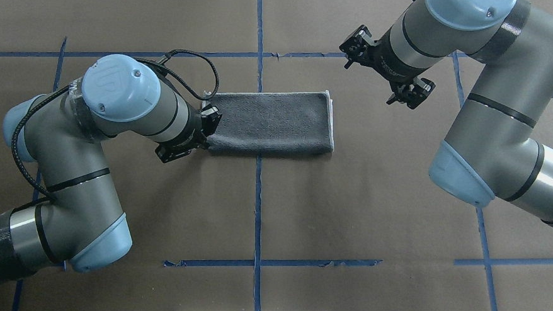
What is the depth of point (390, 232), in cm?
77.4
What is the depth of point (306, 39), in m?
0.912
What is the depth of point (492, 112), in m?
0.468
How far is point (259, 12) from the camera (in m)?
0.932
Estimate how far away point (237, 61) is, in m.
0.893
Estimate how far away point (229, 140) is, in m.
0.816
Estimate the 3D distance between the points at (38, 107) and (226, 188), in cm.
37.1
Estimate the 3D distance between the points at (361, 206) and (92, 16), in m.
0.666
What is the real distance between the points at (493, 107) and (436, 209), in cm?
37.6
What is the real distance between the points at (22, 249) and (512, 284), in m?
0.749
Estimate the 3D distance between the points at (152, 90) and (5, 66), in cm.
54.5
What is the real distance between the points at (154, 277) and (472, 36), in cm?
61.5
